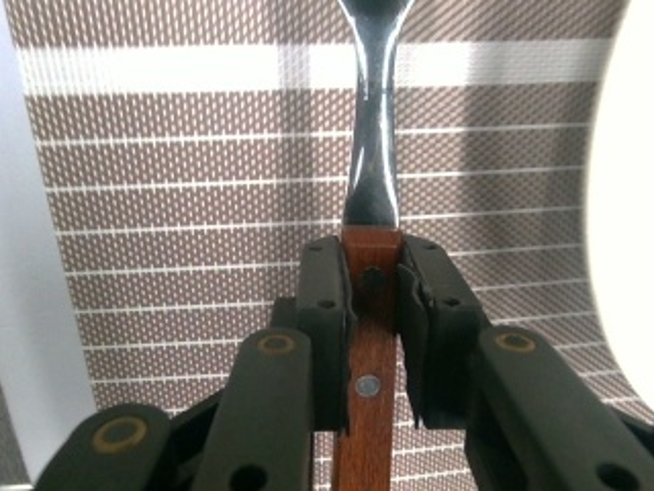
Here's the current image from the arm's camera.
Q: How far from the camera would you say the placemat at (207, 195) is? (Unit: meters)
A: Measured from the camera, the placemat at (207, 195) is 0.130 meters away.
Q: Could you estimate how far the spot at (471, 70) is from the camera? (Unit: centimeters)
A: The camera sees the spot at (471, 70) at a depth of 12.4 centimeters.
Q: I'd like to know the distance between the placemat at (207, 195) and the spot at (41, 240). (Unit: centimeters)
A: The real-world distance between the placemat at (207, 195) and the spot at (41, 240) is approximately 5.1 centimeters.
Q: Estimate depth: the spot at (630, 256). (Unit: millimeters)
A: Looking through the camera, the spot at (630, 256) is about 114 millimeters away.
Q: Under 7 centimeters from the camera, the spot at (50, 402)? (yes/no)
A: no
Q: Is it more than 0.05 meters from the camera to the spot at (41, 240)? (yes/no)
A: yes
